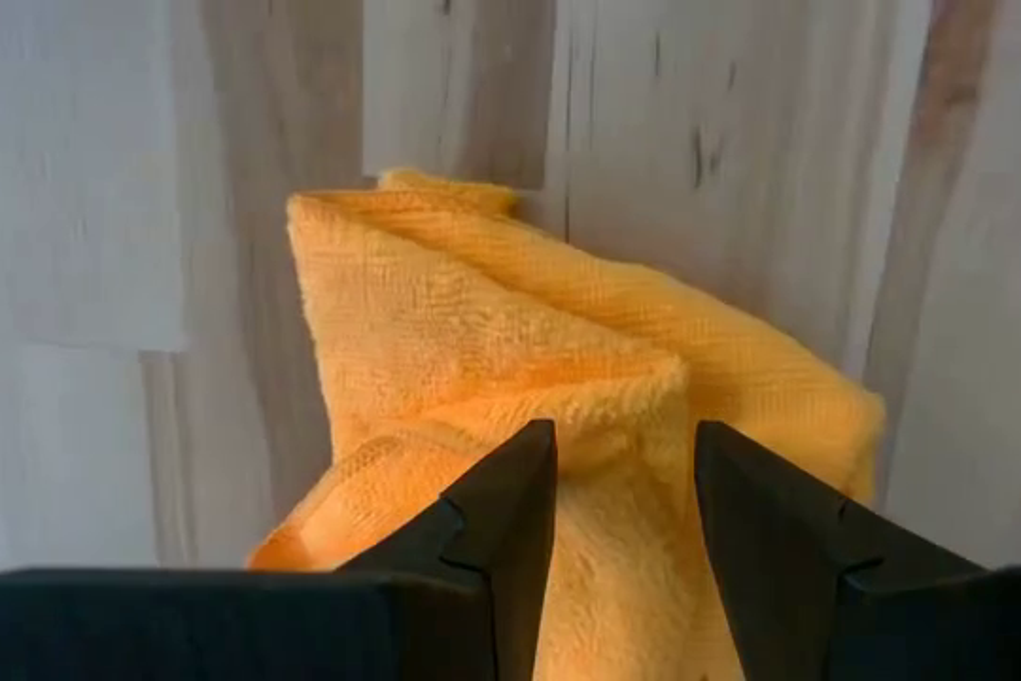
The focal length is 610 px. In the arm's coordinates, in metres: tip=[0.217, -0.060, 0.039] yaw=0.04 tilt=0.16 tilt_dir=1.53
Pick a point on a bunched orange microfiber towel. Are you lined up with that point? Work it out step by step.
Bunched orange microfiber towel: pixel (477, 320)
Spot straight below the gripper: (628, 435)
Error right in the image ~ -0.030 m
Error up in the image ~ 0.021 m
Image right, in the arm's axes = (cos(yaw), sin(yaw)) = (cos(0.04), sin(0.04)) = (0.999, 0.040)
Image up, in the arm's axes = (-sin(yaw), cos(yaw)) = (-0.040, 0.999)
Move = error right * image right + error up * image up = -0.030 * (0.999, 0.040) + 0.021 * (-0.040, 0.999) = (-0.031, 0.020) m
New position = tip + move = (0.217, -0.060) + (-0.031, 0.020) = (0.186, -0.040) m
Length of the move = sqrt((-0.031)**2 + 0.020**2) = 0.037 m
Lined up (within 0.02 m)? 0.037 >= 0.02, so no
